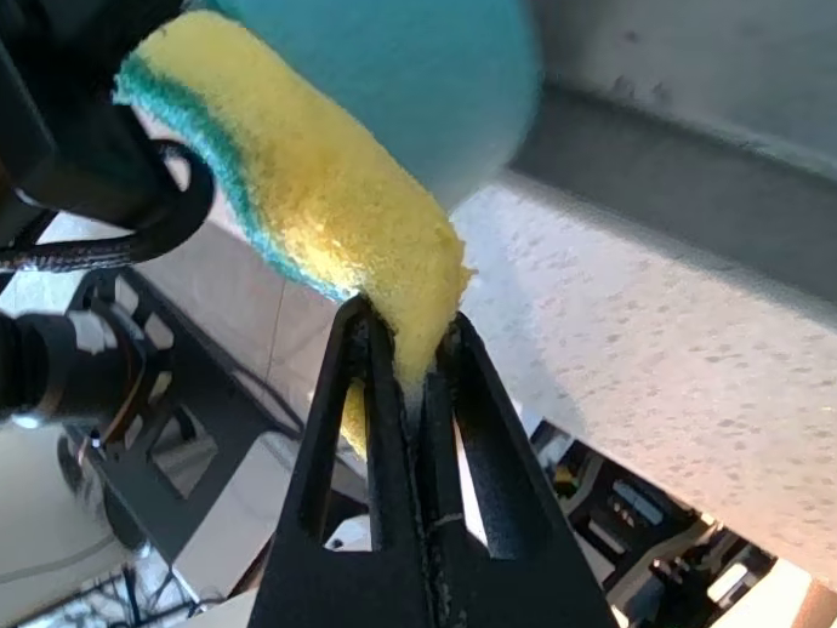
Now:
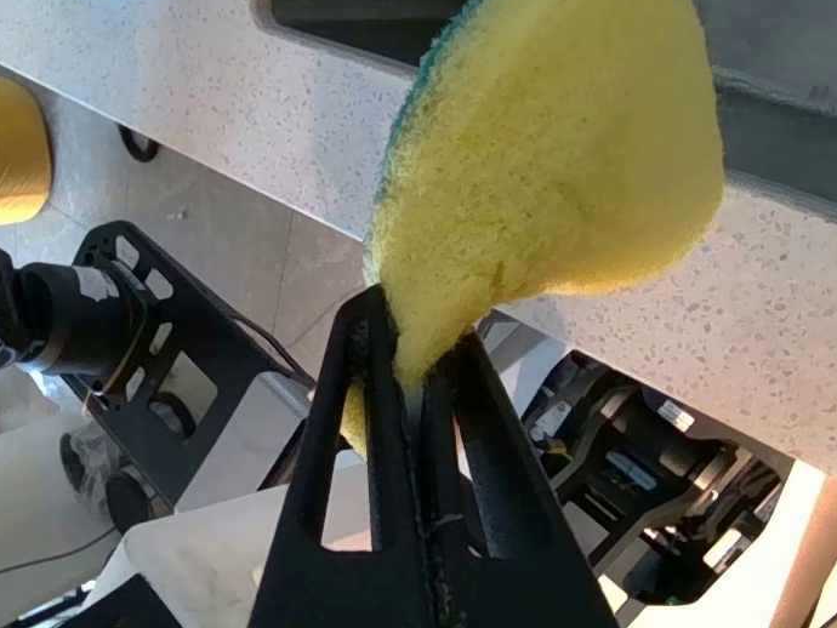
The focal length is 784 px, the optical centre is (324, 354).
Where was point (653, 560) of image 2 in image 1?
[655, 588]
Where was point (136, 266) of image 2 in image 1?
[135, 311]
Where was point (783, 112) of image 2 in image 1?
[818, 185]
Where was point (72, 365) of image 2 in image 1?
[69, 416]
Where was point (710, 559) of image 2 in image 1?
[714, 593]
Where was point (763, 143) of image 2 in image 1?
[801, 233]
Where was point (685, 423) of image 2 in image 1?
hidden
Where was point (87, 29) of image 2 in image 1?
hidden
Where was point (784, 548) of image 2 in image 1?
[791, 589]
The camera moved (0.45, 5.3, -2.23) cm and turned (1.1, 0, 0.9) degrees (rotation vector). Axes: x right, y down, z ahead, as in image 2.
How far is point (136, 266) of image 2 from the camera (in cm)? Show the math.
Match in image 1: (135, 311)
Lens distortion: small
Without the rotation = (135, 311) rotated by (-1.1, 0, -0.9) degrees = (135, 329)
Shift in y = 329 − 266 = 63 px
Pixels from centre = 329 − 354 = -25 px
Depth = (focal length × move down − pixels from centre × move ahead) / shift = (784 × 5.3 − (-25) × (-2.23)) / 63 = (4155.2 − 55.75) / 63 = 4099.45 / 63 = 65.1 cm
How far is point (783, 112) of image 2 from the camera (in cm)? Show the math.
Match in image 1: (818, 185)
Lens distortion: small
Without the rotation = (818, 185) rotated by (-1.1, 0, -0.9) degrees = (813, 193)
Shift in y = 193 − 112 = 81 px
Pixels from centre = 193 − 354 = -161 px
Depth = (focal length × move down − pixels from centre × move ahead) / shift = (784 × 5.3 − (-161) × (-2.23)) / 81 = (4155.2 − 359.03) / 81 = 3796.17 / 81 = 46.9 cm
